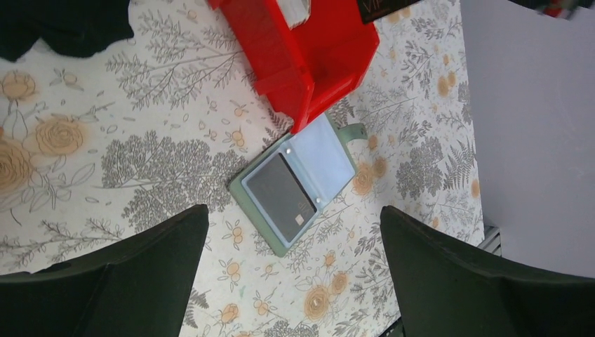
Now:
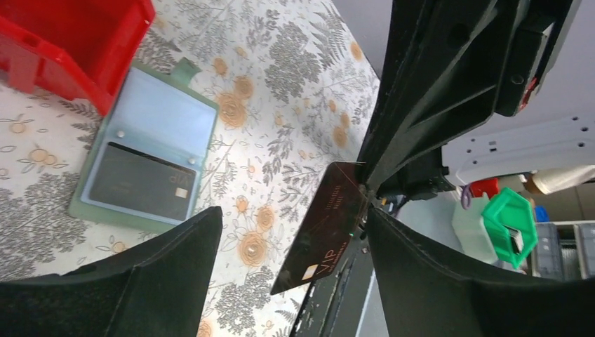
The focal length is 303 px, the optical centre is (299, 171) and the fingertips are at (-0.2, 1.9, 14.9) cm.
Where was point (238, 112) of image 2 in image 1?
[366, 184]
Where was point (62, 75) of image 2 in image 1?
[294, 95]
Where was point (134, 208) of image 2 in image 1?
[265, 209]
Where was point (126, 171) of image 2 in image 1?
[277, 179]
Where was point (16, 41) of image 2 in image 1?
[296, 66]
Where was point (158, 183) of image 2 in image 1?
[289, 202]
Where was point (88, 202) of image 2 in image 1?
[243, 185]
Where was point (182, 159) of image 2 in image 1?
[313, 195]
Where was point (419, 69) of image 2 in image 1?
out of view
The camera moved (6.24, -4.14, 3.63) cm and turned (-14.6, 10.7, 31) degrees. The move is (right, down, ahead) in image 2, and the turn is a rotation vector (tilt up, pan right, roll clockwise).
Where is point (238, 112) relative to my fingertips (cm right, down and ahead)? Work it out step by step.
In image 1: (366, 184)
Lens distortion: small
Without the rotation = (366, 184) rotated by (14.6, -10.7, -31) degrees = (288, 88)
Parallax in x = 288 - 238 = 50 px
Pixels from centre = 288 - 299 = -11 px
Depth = (focal length * move right - pixels from centre * move ahead) / parallax = (303 * 6.24 - (-11) * 3.63) / 50 = (1890.72 - (-39.93)) / 50 = 1930.65 / 50 = 38.6 cm
Right of the camera = (x - centre x) * depth / focal length = (238 - 299) * 38.6 / 303 = -7.8 cm
Down from the camera = (y - centre y) * depth / focal length = (112 - 171) * 38.6 / 303 = -7.5 cm
From the fingertips = (right, down, depth) - fingertips = (-7.8, -7.5, 38.6) - (-0.2, 1.9, 14.9) = (-7.6, -9.4, 23.7) cm
Between the fingers? no
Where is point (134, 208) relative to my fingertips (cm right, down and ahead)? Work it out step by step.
In image 1: (265, 209)
Lens distortion: small
Without the rotation = (265, 209) rotated by (14.6, -10.7, -31) degrees = (214, 163)
Parallax in x = 214 - 134 = 80 px
Pixels from centre = 214 - 299 = -85 px
Depth = (focal length * move right - pixels from centre * move ahead) / parallax = (303 * 6.24 - (-85) * 3.63) / 80 = (1890.72 - (-308.55)) / 80 = 2199.27 / 80 = 27.5 cm
Right of the camera = (x - centre x) * depth / focal length = (134 - 299) * 27.5 / 303 = -15.0 cm
Down from the camera = (y - centre y) * depth / focal length = (208 - 171) * 27.5 / 303 = 3.4 cm
From the fingertips = (right, down, depth) - fingertips = (-15.0, 3.4, 27.5) - (-0.2, 1.9, 14.9) = (-14.8, 1.5, 12.6) cm
Between the fingers? no
